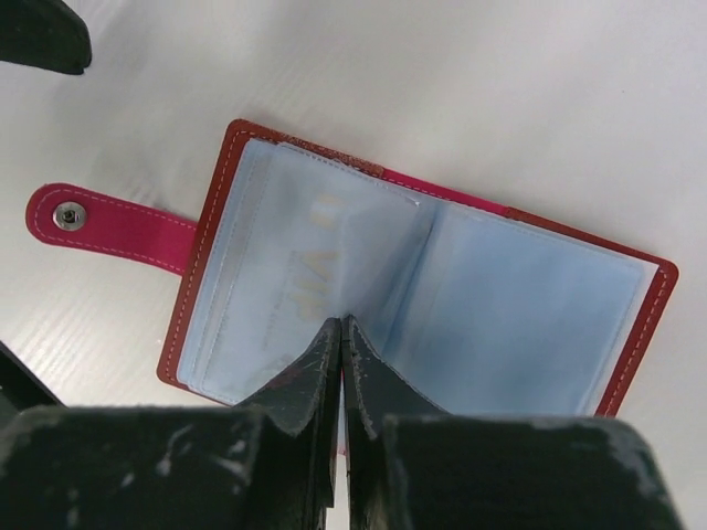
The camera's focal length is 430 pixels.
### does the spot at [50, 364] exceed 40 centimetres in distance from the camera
No

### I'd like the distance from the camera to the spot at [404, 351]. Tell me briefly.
The depth of the spot at [404, 351] is 0.148 metres.

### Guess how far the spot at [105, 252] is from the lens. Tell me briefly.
The estimated depth of the spot at [105, 252] from the camera is 0.160 metres.

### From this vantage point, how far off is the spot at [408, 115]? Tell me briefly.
The range from the camera to the spot at [408, 115] is 0.151 metres.

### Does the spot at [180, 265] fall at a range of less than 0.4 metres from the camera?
Yes

